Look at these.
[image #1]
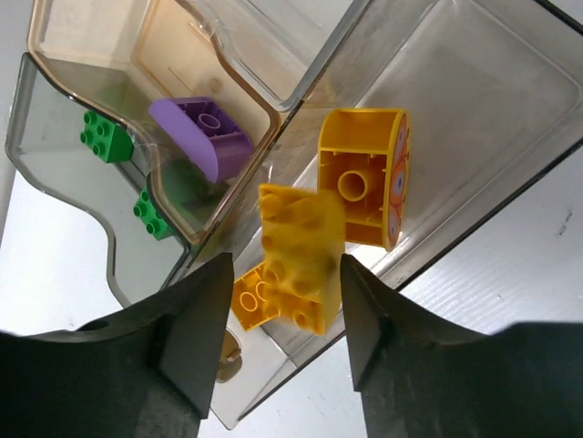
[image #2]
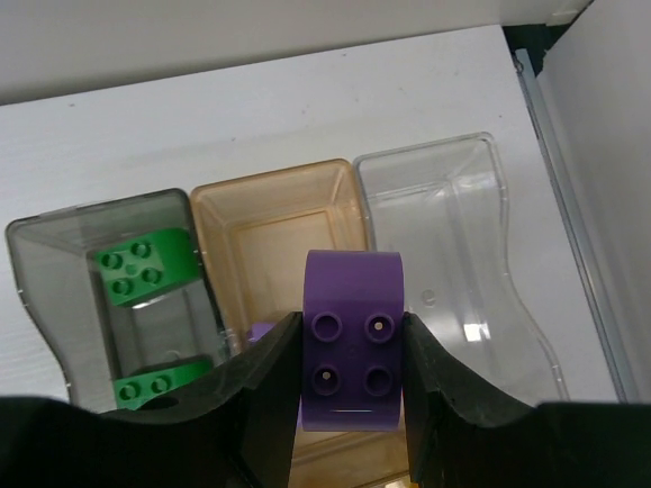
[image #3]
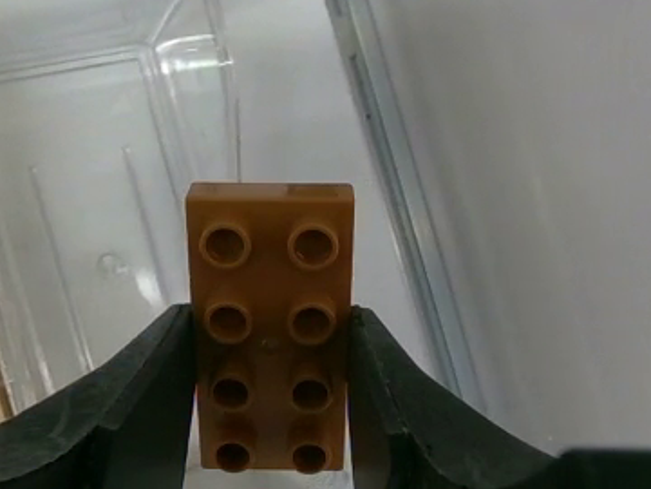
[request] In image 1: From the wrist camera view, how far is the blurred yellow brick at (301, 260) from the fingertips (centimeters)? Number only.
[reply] 1.0
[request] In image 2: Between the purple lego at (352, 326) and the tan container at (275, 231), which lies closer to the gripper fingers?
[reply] purple lego
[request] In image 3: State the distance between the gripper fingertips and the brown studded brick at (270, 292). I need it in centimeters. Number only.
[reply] 1.7
